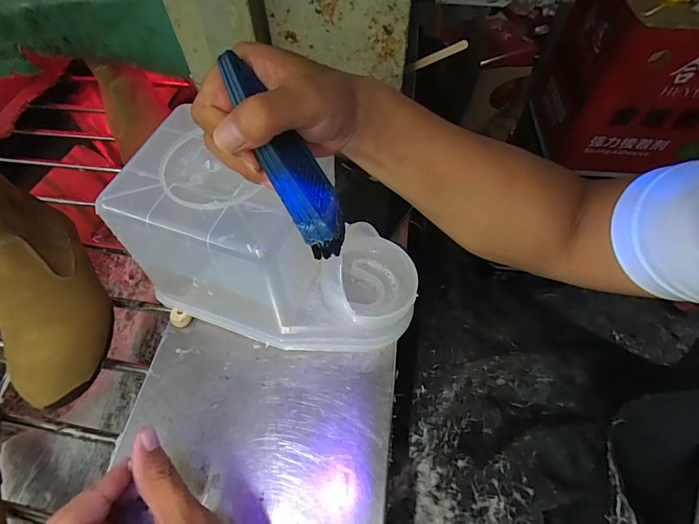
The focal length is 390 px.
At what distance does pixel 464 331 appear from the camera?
471 millimetres

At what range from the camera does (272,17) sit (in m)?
0.354

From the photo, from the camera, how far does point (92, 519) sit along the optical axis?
0.214 meters

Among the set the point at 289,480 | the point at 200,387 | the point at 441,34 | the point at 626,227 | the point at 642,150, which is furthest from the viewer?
the point at 441,34

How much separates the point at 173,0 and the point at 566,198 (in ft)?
1.305

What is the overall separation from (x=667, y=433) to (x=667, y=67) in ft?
1.790

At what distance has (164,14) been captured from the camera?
0.365 m

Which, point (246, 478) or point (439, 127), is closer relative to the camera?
point (439, 127)

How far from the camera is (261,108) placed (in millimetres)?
193

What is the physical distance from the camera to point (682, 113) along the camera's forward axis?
607 mm

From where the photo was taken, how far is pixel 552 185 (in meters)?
0.329

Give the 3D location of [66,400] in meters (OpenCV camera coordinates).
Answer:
(-0.276, 0.134, 0.364)

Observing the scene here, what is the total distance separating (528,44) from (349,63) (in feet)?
3.970

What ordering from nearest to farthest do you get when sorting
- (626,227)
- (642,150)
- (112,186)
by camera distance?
(112,186) → (626,227) → (642,150)

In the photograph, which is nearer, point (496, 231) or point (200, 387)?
point (496, 231)

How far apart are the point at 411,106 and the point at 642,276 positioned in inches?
8.30

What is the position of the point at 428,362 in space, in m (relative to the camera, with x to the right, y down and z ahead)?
(0.089, 0.117, 0.469)

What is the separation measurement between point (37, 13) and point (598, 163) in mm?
836

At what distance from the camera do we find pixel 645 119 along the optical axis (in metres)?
0.621

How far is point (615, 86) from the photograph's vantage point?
58.4cm

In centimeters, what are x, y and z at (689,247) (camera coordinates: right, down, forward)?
(21.9, -1.0, 26.9)

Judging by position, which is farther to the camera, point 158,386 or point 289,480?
point 158,386

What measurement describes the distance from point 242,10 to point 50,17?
0.786 feet
